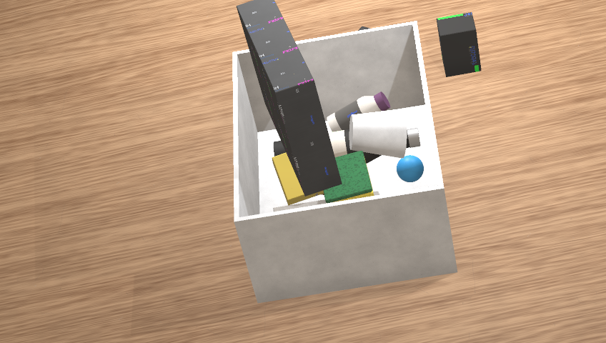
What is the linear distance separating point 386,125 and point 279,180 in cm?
25.8

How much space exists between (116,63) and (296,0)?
0.353 meters

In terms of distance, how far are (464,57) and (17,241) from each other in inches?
31.42

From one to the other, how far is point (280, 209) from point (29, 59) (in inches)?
31.72

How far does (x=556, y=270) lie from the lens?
2.218 m

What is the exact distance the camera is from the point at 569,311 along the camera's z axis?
2.156m

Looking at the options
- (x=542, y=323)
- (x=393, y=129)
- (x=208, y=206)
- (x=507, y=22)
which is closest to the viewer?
(x=542, y=323)

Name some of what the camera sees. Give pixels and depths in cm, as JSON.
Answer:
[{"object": "cup", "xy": [379, 133], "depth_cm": 228.7}]

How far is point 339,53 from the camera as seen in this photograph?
2.468 metres

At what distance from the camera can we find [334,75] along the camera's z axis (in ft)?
8.189

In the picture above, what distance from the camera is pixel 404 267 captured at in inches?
88.17

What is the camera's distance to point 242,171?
2.290 metres

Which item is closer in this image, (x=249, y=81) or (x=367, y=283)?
(x=367, y=283)

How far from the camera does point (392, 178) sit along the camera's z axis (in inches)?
95.42

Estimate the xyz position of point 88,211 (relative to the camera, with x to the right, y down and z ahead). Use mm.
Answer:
(-350, 65, 2501)

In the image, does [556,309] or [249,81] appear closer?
[556,309]

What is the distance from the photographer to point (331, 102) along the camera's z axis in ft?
8.311

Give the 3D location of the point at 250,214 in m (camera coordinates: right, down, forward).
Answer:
(-0.079, 0.064, 2.302)
